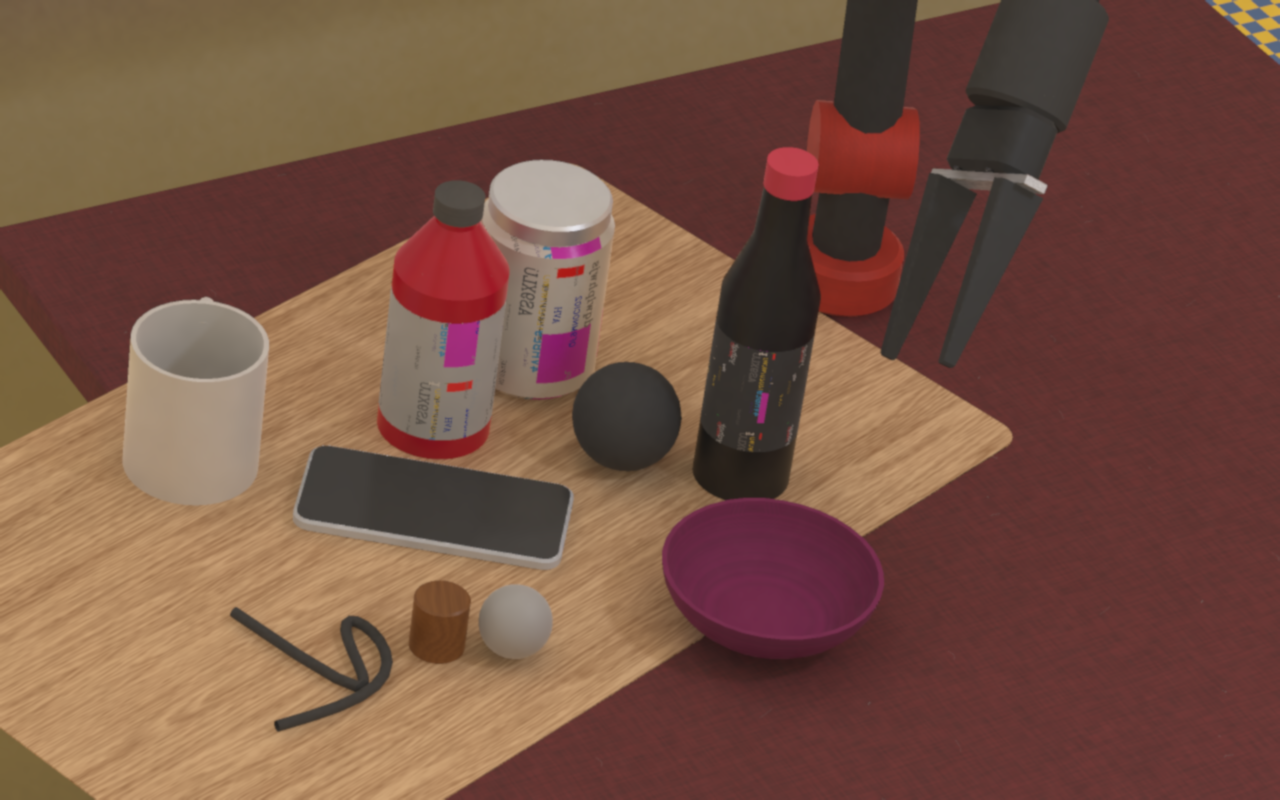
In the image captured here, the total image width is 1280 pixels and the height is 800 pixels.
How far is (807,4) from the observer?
3.472 meters

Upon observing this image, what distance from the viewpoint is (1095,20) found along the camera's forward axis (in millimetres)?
2723

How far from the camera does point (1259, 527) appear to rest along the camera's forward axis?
2901 mm

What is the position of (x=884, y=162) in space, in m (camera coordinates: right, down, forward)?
(0.154, -0.150, 2.965)

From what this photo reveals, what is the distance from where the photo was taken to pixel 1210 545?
9.449ft

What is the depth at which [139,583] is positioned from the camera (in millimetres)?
2727

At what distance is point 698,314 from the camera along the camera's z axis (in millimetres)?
3009

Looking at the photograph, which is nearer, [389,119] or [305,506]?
[305,506]

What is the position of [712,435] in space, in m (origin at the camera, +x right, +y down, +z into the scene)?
(0.044, 0.021, 2.838)

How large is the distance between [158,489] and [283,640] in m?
0.152

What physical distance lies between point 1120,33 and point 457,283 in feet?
2.457

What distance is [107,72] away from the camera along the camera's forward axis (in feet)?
10.362

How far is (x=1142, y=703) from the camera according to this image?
2750 millimetres

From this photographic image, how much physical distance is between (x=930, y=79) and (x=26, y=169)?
62.7 centimetres

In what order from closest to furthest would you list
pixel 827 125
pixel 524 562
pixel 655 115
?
pixel 524 562, pixel 827 125, pixel 655 115

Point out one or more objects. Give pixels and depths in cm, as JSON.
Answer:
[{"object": "bottle", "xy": [762, 343], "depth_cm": 278.4}]

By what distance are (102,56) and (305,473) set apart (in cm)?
45.9

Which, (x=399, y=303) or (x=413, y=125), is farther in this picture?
(x=413, y=125)
